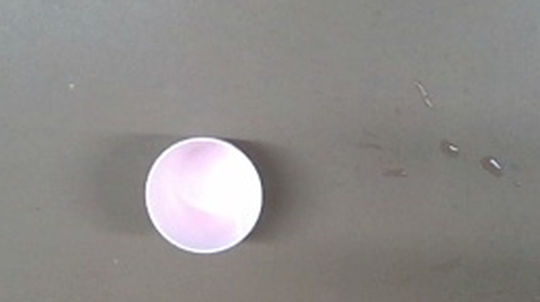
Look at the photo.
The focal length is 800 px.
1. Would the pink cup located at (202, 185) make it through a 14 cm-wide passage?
Yep
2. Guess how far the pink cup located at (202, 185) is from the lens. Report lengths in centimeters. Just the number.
57.8
